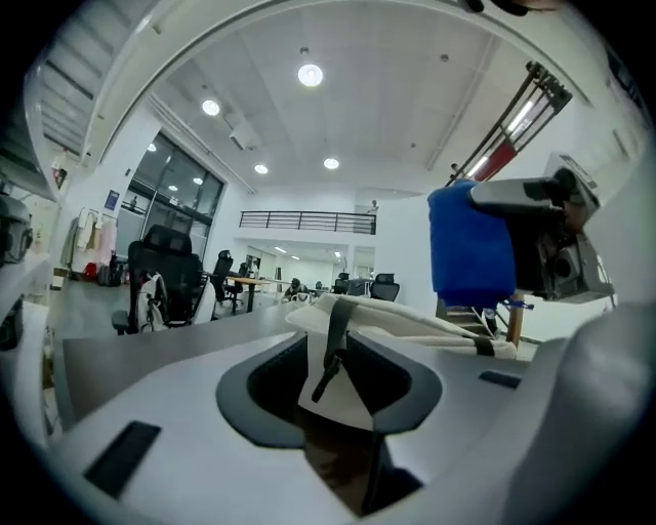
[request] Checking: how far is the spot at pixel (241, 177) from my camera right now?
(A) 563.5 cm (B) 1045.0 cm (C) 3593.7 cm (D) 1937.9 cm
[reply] (A)
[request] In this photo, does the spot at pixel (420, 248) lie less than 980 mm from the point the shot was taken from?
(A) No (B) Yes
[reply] (A)
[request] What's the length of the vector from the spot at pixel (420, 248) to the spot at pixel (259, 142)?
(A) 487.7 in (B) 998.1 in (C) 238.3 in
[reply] (C)
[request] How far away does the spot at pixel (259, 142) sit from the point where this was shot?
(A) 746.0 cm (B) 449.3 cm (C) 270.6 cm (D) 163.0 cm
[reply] (B)
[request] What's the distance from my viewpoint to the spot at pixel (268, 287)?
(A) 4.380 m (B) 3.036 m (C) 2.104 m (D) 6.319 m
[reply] (D)
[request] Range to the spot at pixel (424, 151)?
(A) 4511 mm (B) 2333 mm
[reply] (A)
